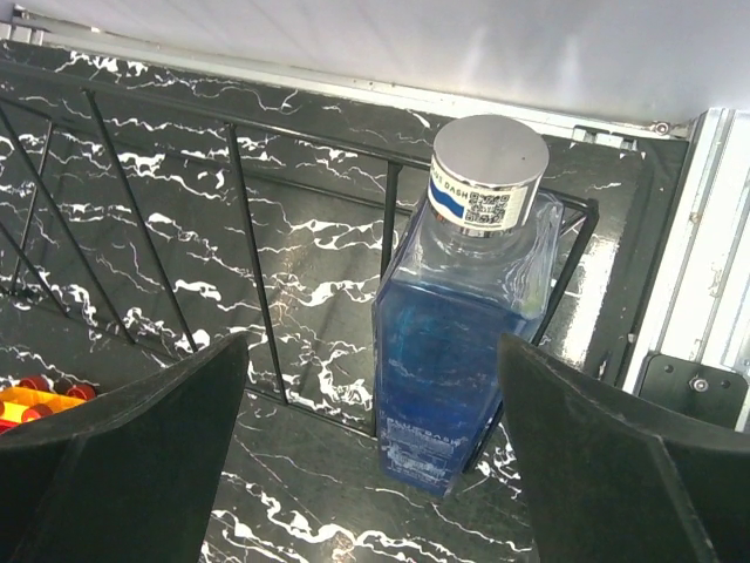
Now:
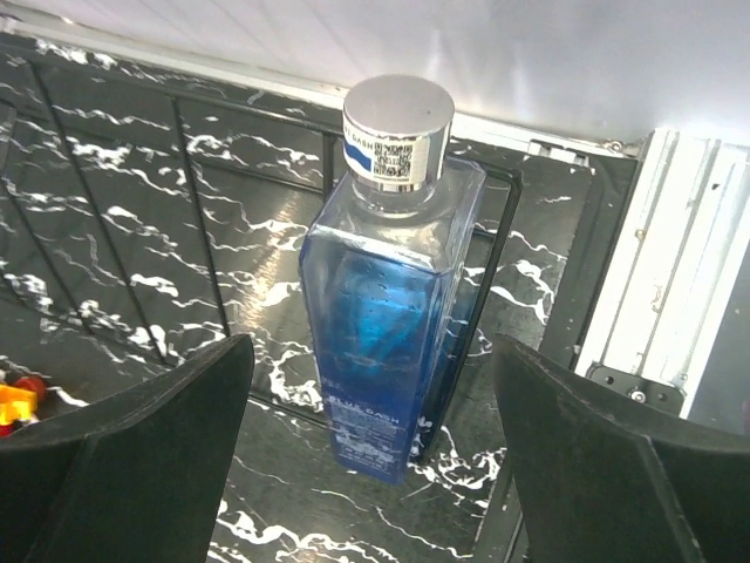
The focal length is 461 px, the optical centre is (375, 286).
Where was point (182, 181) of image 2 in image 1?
[220, 185]
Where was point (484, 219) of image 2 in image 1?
hidden
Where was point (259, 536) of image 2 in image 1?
[314, 535]
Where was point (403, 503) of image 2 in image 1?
[459, 498]
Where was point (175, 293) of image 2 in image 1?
[218, 297]
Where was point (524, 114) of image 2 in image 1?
[567, 100]
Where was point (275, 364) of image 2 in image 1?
[323, 364]
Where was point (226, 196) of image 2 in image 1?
[265, 198]
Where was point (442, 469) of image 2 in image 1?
[497, 464]
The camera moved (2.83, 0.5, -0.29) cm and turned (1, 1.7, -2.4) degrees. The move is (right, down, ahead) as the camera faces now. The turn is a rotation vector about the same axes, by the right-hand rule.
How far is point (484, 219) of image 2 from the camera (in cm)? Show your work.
In image 1: hidden, so can't triangulate
Depth ≈ 38.6 cm
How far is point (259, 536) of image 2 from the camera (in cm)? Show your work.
In image 1: (314, 535)
Lens distortion: small
With the camera's turn undone = (314, 535) rotated by (-1, -1.7, 2.4) degrees = (289, 544)
Disparity in x = 289 - 259 = 30 px
Pixels from centre = 289 - 375 = -86 px
Depth = (focal length × move right - pixels from centre × move ahead) / disparity = (461 × 2.83 - (-86) × (-0.29)) / 30 = (1304.63 - 24.94) / 30 = 1279.69 / 30 = 42.7 cm
